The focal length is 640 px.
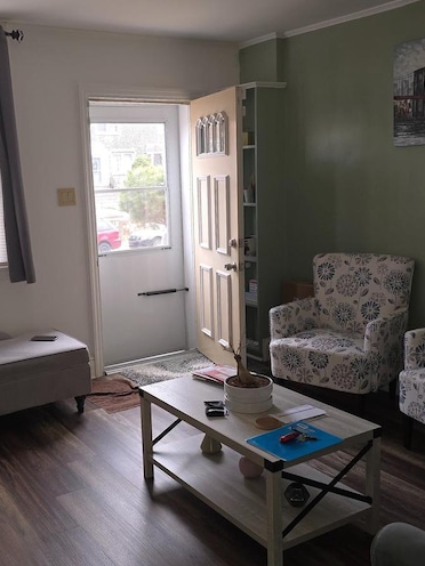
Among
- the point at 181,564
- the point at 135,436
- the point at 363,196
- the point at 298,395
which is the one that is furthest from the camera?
the point at 363,196

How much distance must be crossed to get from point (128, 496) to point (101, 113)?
10.2 ft

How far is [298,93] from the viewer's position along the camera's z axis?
190 inches

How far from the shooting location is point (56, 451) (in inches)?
140

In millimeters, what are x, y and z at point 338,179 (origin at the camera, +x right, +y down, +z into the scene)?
(894, -736, 4619)

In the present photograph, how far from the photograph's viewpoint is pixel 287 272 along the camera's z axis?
5.17m

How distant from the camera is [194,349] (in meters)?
5.51

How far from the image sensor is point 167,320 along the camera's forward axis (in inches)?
218

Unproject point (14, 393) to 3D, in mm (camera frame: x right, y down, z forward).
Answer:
(-1181, 656, 3749)

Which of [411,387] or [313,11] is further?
[313,11]

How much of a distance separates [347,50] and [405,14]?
476 mm

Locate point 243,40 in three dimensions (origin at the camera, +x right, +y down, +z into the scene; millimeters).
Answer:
(244, -1916, 5085)

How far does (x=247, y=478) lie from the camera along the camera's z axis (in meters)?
2.84

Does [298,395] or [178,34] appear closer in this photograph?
[298,395]

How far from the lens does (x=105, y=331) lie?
5.19m

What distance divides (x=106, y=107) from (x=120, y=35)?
59cm

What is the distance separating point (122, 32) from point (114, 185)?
1.18 meters

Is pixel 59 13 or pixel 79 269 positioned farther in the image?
pixel 79 269

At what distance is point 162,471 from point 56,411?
1304mm

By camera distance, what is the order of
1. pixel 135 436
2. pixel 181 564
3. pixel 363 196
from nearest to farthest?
pixel 181 564, pixel 135 436, pixel 363 196

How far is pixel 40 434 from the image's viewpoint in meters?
3.80

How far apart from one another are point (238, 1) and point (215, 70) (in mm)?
1265

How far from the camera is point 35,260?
4404 millimetres
